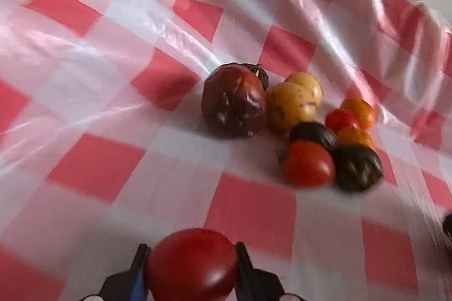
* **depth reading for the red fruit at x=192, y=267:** 0.097 m
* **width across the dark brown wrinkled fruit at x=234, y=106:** 0.047 m
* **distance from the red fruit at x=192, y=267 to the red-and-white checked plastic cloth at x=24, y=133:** 0.157 m
